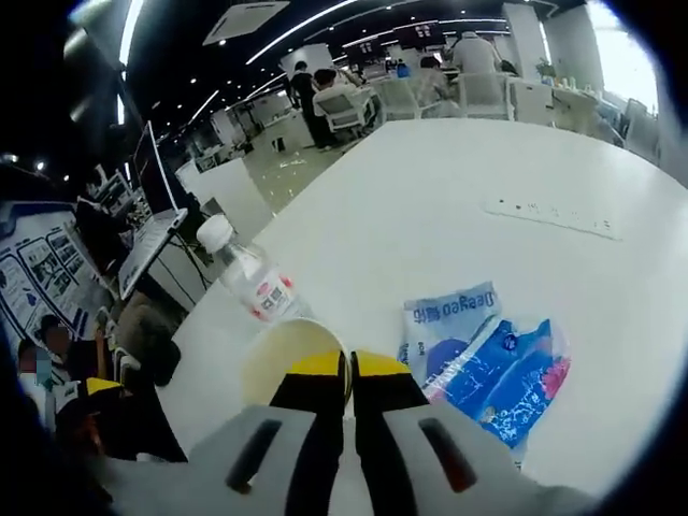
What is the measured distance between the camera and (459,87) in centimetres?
129.2

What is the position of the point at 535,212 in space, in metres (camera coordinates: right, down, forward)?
(0.307, -0.068, 0.272)

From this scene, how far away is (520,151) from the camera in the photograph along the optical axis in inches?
16.05

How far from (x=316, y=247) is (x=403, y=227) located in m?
0.152

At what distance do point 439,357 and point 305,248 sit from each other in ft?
0.946

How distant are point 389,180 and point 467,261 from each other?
0.920 ft

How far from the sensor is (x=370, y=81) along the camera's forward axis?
2.162 metres

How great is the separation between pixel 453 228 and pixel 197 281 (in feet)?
6.129

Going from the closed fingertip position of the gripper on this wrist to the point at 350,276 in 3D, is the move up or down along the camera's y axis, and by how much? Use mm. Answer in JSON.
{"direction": "up", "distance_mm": 23}

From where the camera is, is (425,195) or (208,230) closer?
(208,230)

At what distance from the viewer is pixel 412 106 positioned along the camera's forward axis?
6.033ft

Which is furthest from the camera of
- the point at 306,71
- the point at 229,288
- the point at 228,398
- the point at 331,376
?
the point at 306,71

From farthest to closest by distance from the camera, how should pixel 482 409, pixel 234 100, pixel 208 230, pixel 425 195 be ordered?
1. pixel 234 100
2. pixel 425 195
3. pixel 208 230
4. pixel 482 409

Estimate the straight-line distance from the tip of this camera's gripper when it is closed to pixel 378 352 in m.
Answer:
0.113

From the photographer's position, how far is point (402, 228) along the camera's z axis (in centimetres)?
35.3

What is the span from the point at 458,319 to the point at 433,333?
3.0 cm

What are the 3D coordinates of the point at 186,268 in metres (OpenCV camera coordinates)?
(-1.278, 0.114, 1.468)

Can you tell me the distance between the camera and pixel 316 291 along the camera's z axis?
1.049 ft

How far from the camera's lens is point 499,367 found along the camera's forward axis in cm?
13.8

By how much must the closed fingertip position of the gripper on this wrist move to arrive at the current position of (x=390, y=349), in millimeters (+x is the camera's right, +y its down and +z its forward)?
(34, 47, 96)

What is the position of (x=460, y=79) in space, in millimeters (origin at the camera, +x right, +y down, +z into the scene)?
(884, -1374, 1219)

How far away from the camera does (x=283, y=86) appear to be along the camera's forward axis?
13.655ft

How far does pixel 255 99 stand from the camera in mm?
4240

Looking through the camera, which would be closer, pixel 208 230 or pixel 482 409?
pixel 482 409

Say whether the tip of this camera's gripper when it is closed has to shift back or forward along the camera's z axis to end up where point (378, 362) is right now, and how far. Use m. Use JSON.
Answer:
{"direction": "back", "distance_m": 0.029}

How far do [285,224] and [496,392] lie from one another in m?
0.478

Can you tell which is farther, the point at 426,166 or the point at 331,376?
the point at 426,166
